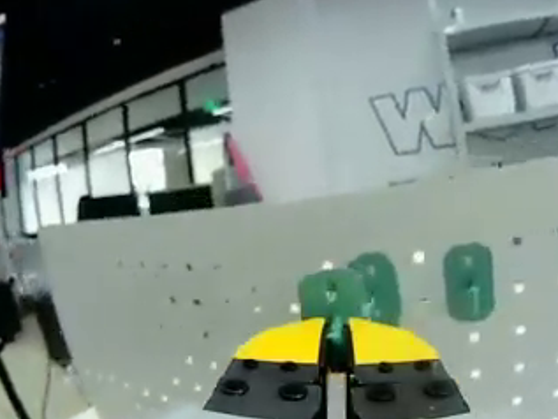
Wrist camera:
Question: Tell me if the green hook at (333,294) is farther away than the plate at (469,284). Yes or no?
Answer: no

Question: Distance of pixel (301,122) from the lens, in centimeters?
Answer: around 273.3 cm

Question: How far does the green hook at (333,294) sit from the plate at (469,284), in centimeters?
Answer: around 9.3 cm

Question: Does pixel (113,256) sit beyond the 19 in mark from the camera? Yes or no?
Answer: no

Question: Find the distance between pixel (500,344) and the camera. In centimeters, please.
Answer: around 17.1 cm

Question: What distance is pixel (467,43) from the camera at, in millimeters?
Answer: around 1924 mm

